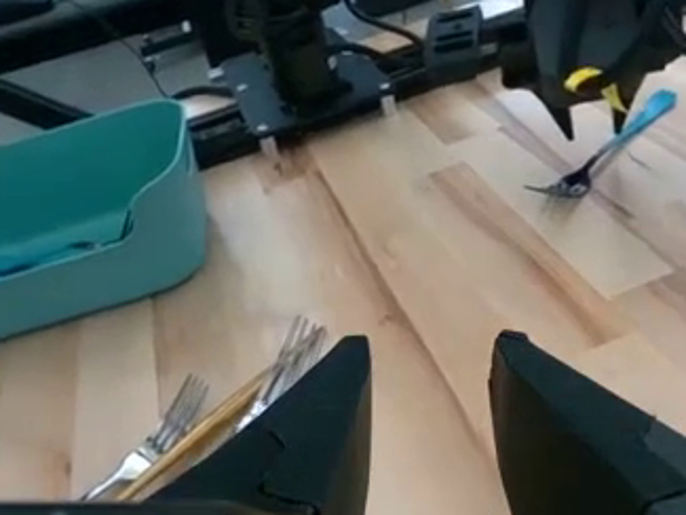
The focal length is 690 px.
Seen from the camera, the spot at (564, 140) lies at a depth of 0.475 m.
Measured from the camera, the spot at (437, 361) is 0.337 m away.
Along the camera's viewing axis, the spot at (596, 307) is 0.339 m out.
